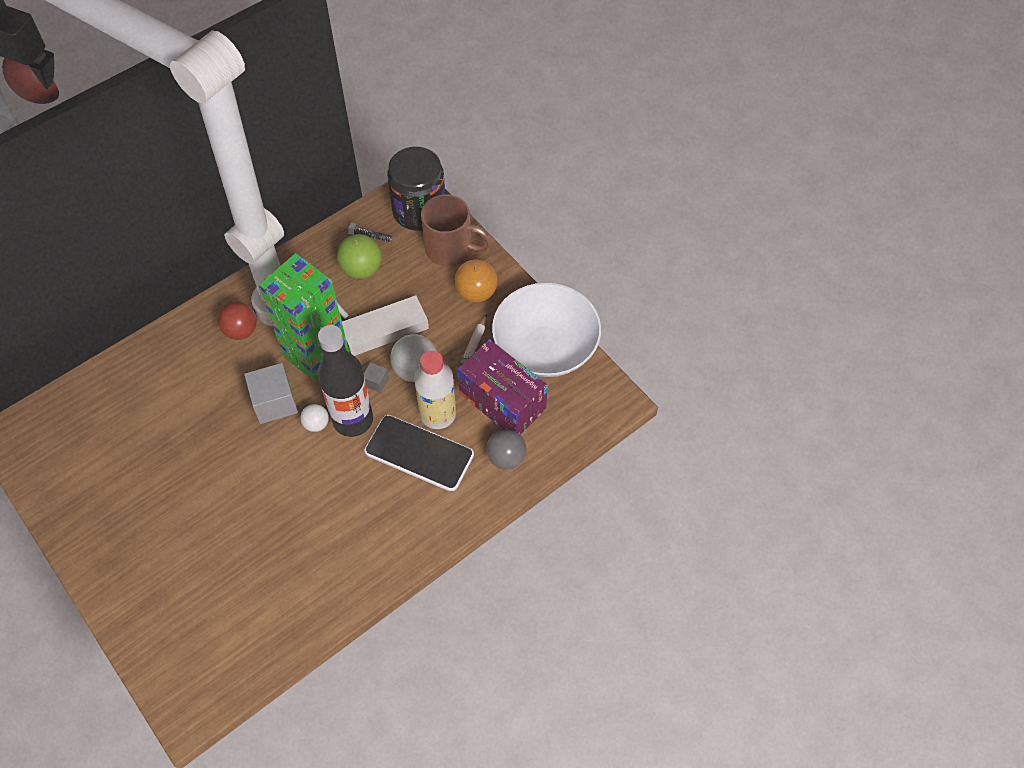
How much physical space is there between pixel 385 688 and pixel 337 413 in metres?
0.859

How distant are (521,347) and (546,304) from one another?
0.079 m

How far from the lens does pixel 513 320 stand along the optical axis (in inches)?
64.47

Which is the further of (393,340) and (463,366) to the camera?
(393,340)

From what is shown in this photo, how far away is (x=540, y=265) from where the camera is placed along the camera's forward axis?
104.31 inches

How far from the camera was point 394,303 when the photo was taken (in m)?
1.645

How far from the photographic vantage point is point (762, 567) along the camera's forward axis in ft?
7.465

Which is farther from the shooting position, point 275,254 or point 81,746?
point 81,746

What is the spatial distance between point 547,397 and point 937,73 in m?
1.969

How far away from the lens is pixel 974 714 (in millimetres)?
2130

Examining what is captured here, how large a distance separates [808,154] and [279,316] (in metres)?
1.796

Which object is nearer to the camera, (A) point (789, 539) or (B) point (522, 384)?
(B) point (522, 384)

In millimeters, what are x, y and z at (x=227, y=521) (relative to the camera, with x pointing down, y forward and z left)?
(190, 1498, 394)

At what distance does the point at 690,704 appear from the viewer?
7.012 feet

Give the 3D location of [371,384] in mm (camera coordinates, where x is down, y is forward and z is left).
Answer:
(1, 1585, 206)

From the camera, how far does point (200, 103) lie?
124.6 centimetres

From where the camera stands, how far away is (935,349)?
2537mm
